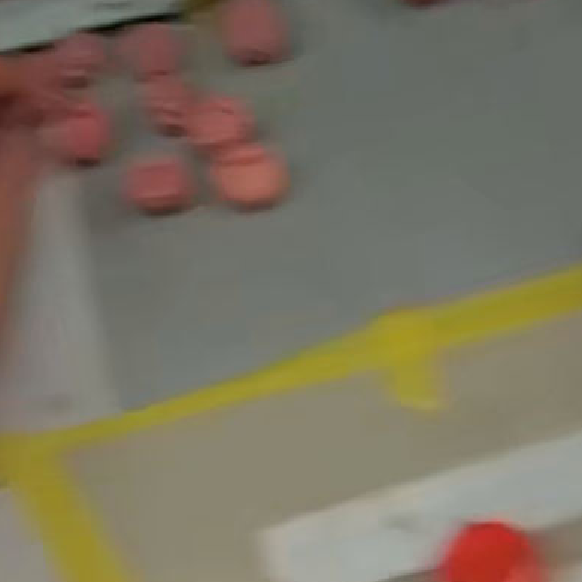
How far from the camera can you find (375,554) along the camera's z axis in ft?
0.79

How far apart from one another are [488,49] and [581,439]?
14.0cm

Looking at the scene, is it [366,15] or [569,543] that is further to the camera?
[366,15]

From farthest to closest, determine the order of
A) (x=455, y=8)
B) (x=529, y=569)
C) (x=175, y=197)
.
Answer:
(x=455, y=8) > (x=175, y=197) > (x=529, y=569)

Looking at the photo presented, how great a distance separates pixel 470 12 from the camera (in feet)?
1.03

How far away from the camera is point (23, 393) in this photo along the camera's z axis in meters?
0.26

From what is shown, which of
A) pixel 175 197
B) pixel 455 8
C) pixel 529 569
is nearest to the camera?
pixel 529 569

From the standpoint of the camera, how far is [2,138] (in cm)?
28.9

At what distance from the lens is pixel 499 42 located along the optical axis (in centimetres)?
31.3

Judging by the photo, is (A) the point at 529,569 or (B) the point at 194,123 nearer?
(A) the point at 529,569

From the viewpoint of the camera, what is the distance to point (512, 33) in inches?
12.25

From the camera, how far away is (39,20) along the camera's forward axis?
0.30 meters

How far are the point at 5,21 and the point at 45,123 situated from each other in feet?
0.12

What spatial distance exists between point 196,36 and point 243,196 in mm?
64

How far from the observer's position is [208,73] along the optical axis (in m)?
0.31

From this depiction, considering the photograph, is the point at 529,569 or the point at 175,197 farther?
the point at 175,197

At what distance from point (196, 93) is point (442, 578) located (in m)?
0.17

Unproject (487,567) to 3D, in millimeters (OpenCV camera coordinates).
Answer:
(54, 76, 238)

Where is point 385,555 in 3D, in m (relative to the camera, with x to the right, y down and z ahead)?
(0.026, 0.073, 0.240)

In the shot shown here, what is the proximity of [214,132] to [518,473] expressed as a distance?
14.2 cm

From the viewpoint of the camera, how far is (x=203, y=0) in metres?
0.31

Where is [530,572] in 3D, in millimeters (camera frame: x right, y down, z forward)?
(66, 77, 237)
